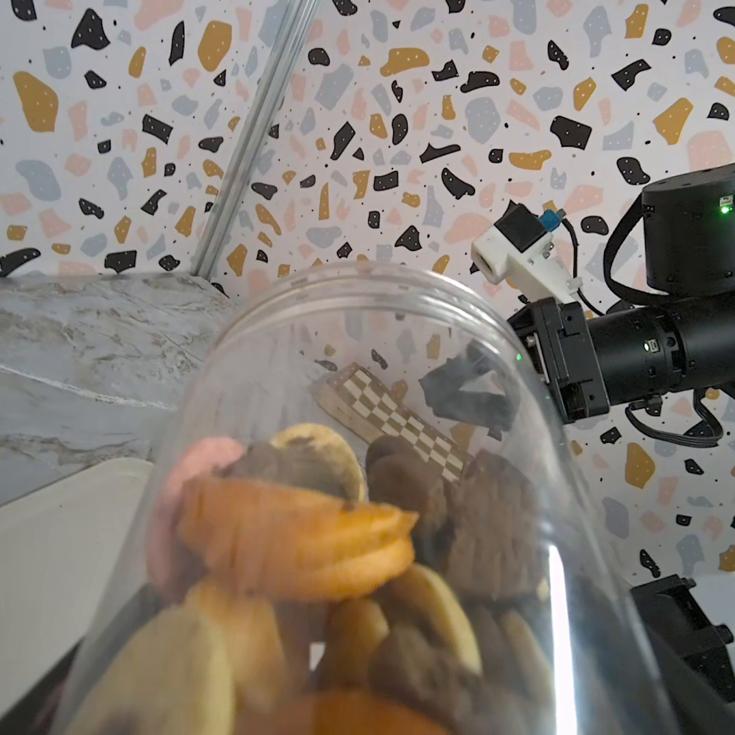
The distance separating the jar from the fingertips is 47 millimetres.
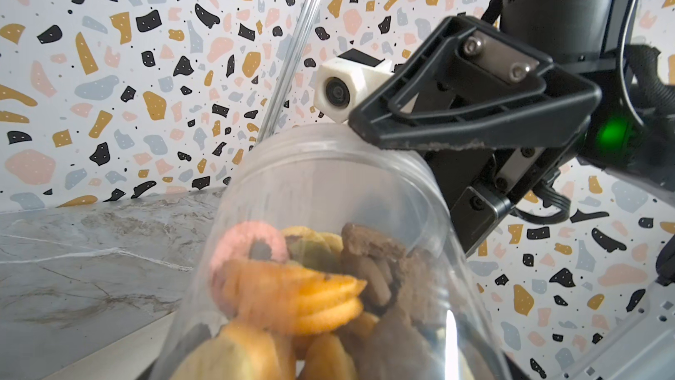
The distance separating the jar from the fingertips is 46 millimetres.
